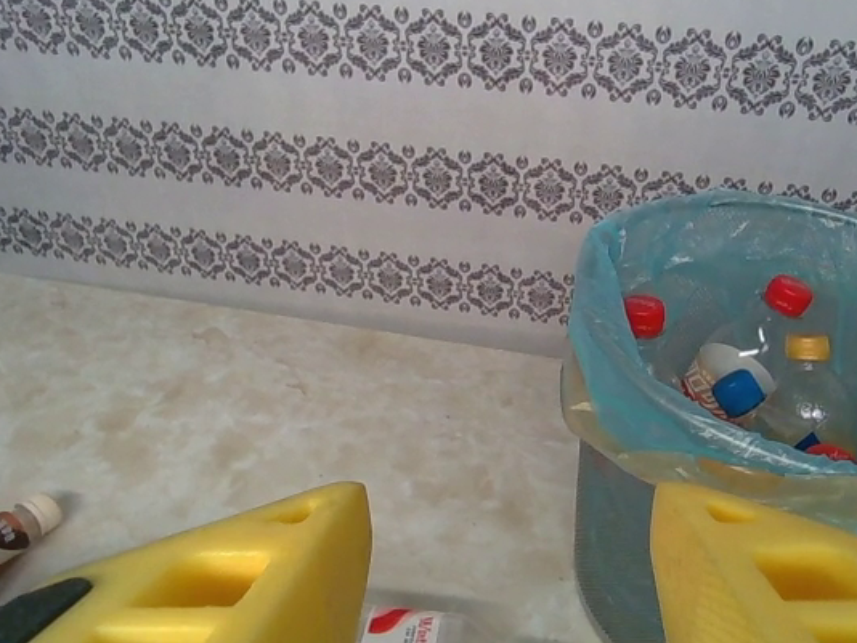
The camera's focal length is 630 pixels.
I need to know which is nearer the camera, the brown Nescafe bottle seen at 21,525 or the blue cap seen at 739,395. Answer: the blue cap
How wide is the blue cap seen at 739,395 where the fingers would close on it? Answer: around 0.029 m
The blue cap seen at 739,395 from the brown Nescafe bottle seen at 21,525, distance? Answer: around 0.566 m
